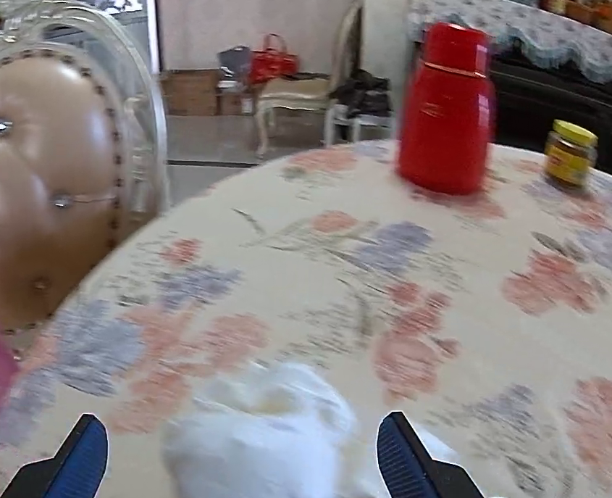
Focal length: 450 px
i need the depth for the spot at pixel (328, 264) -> approx. 42.7 centimeters
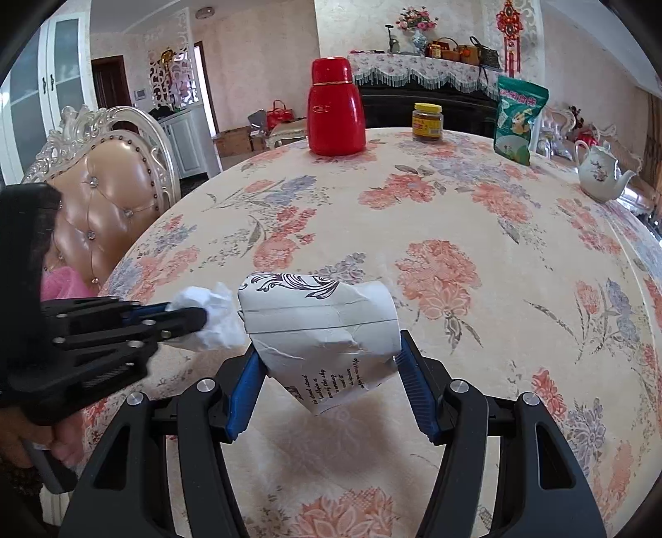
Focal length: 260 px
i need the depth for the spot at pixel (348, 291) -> approx. 10.5 centimeters
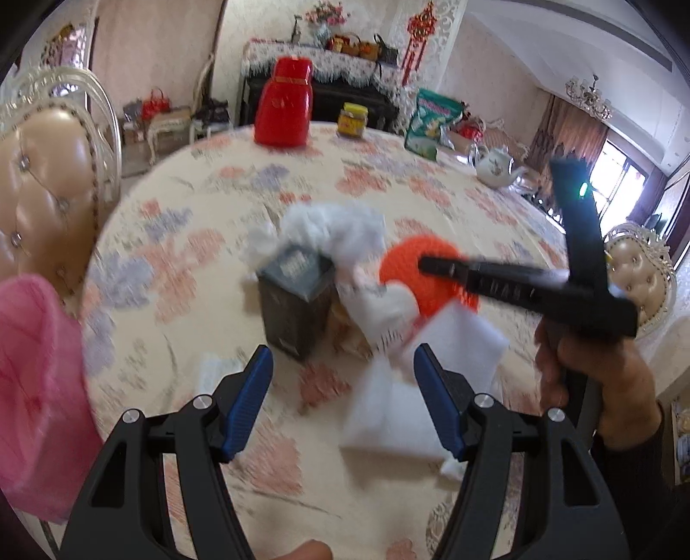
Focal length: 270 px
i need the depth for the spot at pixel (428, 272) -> approx. 21.3 centimeters
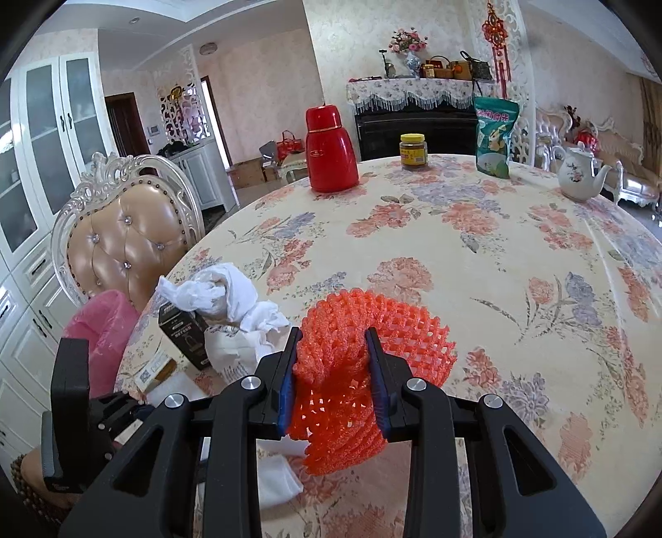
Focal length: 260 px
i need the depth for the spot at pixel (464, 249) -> approx. 36.9 centimeters
